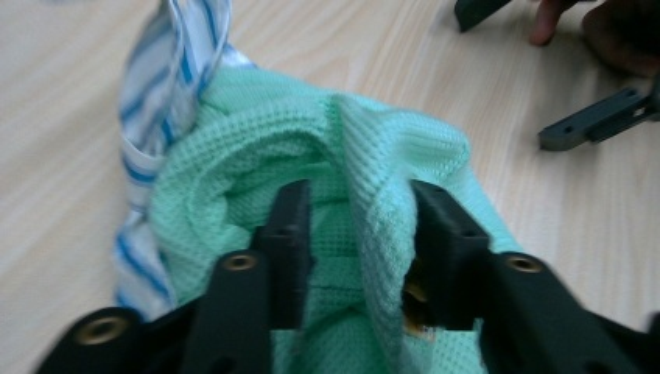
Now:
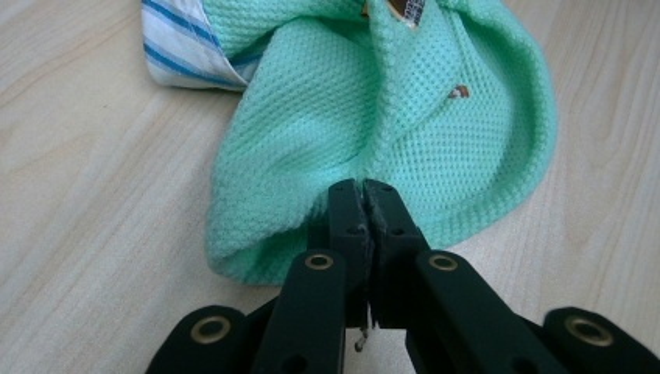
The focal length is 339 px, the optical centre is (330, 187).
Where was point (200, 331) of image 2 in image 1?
on the gripper
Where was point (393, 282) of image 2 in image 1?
on the gripper
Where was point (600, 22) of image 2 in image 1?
[604, 225]
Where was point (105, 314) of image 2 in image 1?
out of view
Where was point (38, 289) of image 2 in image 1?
out of view
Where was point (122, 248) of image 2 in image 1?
out of view
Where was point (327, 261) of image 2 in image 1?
on the gripper
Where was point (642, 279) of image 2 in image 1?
out of view
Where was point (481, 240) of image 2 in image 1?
out of view
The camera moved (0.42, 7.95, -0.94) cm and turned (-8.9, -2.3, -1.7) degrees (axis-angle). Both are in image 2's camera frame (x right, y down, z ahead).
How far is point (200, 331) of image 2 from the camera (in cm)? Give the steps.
Match in image 1: it moves with the camera, so can't triangulate
Estimated depth: about 5.6 cm
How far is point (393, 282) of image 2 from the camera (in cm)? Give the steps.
Match in image 1: it moves with the camera, so can't triangulate
Estimated depth: about 7.4 cm
